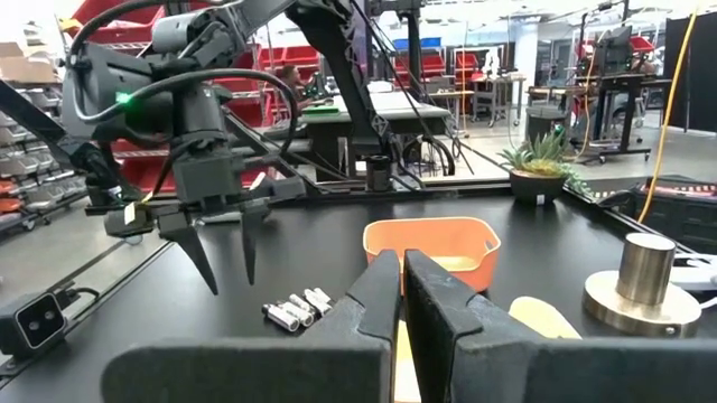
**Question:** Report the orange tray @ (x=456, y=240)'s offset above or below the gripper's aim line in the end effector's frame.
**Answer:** down 0.175m

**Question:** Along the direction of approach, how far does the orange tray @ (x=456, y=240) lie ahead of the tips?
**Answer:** 0.370m

